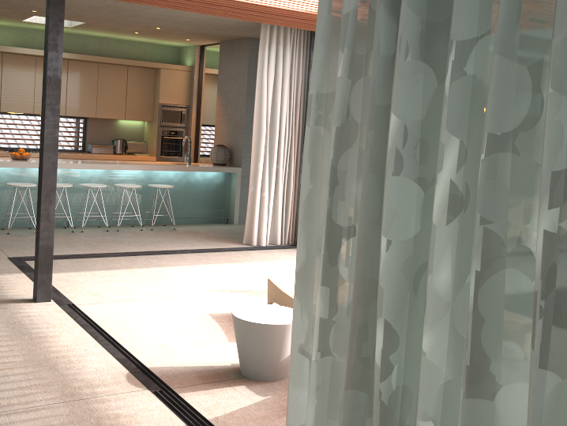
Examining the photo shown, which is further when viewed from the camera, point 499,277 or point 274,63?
point 274,63

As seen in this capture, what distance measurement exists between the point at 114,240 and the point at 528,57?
7871 millimetres

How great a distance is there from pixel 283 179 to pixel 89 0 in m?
3.35

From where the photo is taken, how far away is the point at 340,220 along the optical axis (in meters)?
2.16

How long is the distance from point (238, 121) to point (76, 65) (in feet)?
9.80

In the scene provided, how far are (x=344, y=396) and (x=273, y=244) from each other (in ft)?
24.2

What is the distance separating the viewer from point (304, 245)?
2.23 meters

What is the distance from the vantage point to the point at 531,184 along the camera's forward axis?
1632 mm

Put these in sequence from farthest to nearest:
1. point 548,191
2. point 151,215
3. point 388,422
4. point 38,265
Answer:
point 151,215
point 38,265
point 388,422
point 548,191

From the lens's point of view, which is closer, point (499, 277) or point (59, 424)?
point (499, 277)

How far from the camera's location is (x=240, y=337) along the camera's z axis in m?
4.47

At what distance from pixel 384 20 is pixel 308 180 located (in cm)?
56

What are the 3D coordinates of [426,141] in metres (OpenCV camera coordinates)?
(0.37, -0.19, 1.82)

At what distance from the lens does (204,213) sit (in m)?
10.9

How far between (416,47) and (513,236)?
0.54 metres

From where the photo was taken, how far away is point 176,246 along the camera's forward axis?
29.0 feet

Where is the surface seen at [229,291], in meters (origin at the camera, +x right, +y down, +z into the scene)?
(-0.52, 0.75, 6.77)

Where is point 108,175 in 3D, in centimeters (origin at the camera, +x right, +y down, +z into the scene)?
(-253, -54, 1002)

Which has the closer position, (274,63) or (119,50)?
(274,63)

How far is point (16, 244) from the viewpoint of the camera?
8.23m

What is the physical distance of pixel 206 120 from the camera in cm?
1305

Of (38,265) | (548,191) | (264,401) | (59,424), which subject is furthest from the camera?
(38,265)

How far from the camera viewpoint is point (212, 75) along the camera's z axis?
42.6 feet
